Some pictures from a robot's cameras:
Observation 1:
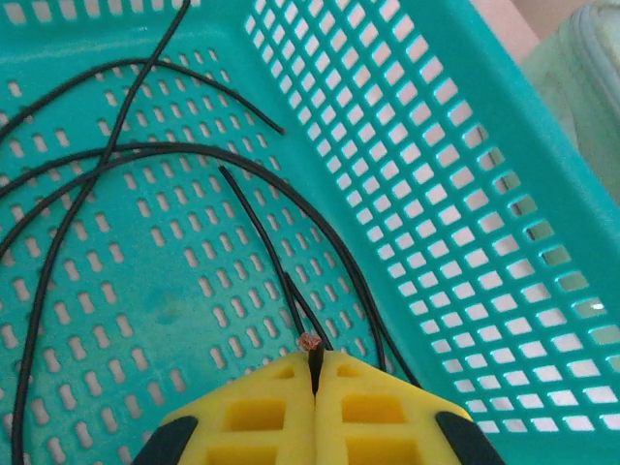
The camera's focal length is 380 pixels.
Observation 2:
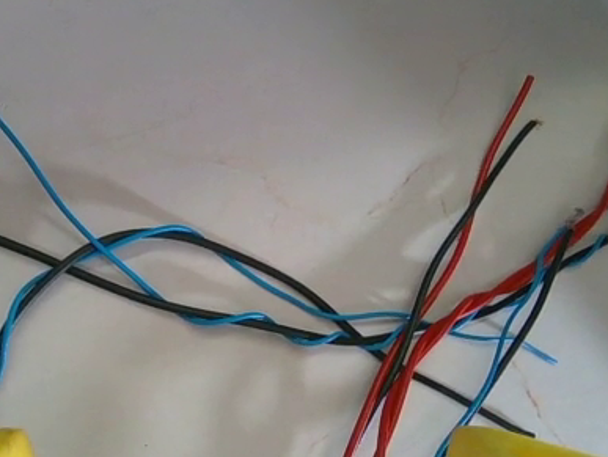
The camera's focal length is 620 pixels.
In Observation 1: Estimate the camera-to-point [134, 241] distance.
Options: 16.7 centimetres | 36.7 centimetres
16.7 centimetres

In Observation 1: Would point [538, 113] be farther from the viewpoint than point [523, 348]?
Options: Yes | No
No

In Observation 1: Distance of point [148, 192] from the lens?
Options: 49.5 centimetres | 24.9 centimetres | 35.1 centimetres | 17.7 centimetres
17.7 centimetres

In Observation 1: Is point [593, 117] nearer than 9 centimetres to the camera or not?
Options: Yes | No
No

